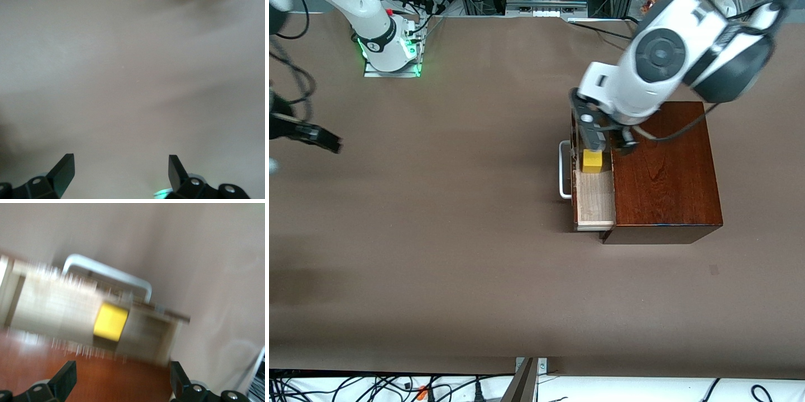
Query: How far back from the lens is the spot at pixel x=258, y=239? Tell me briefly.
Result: Around 542 mm.
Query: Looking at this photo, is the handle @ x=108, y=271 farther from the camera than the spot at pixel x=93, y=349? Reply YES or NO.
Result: YES.
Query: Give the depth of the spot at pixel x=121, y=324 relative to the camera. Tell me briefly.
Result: Estimated at 310 mm.
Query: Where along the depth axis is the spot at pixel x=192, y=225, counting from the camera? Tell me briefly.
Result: The spot at pixel x=192, y=225 sits about 479 mm away.
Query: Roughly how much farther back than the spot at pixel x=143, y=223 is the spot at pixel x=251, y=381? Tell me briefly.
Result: Approximately 188 mm.
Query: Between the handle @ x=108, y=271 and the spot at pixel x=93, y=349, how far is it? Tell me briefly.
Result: Roughly 250 mm in a straight line.
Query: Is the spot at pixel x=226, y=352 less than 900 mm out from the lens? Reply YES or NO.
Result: YES.
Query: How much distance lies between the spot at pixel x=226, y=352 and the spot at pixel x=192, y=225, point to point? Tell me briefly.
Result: Best guess: 452 mm.
